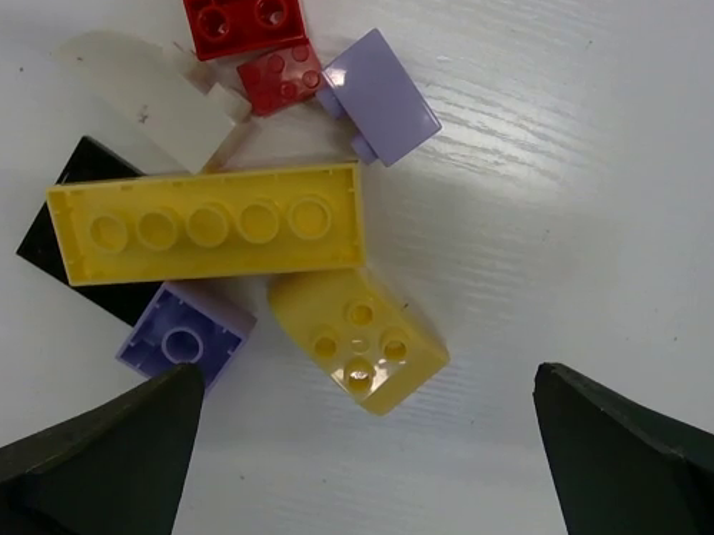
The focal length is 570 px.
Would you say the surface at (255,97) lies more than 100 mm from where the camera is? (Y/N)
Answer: Y
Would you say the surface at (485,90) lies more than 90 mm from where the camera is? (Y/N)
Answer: Y
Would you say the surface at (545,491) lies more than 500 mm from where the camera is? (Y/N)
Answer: N
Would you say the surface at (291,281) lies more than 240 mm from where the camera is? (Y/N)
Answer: N
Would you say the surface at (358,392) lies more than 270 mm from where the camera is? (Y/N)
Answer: N
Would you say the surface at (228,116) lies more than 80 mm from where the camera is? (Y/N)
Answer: Y
